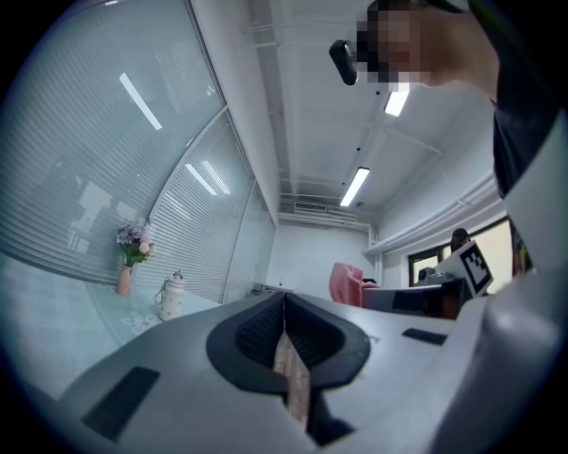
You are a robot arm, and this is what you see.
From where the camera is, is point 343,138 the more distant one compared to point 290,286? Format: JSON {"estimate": false}
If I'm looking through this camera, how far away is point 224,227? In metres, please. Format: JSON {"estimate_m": 1.39}
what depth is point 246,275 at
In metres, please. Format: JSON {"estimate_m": 2.08}
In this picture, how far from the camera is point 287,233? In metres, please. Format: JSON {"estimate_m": 4.06}
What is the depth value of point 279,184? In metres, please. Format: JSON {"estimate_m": 3.60}
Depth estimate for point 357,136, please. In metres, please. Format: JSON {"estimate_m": 2.04}
